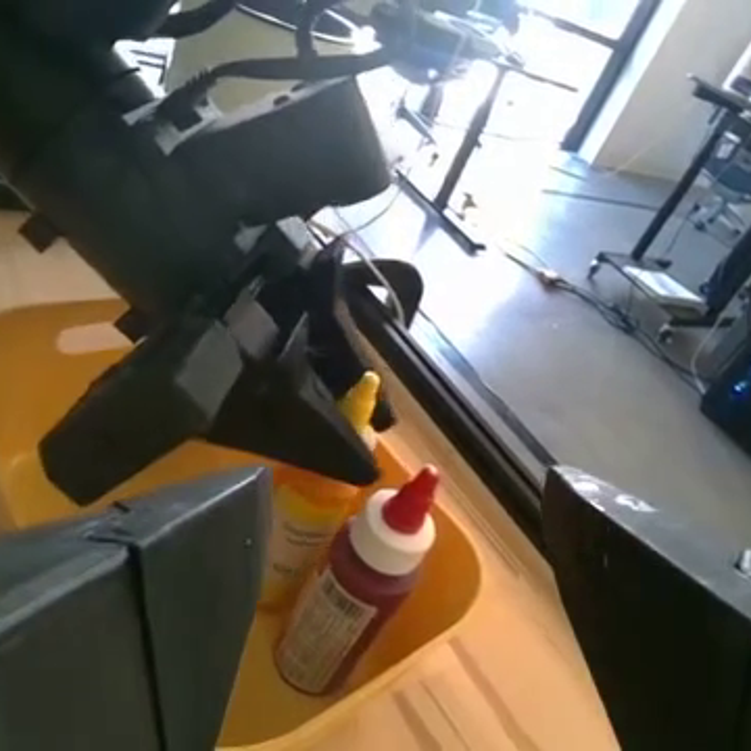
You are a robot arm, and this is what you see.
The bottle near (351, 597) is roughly 3 cm across.
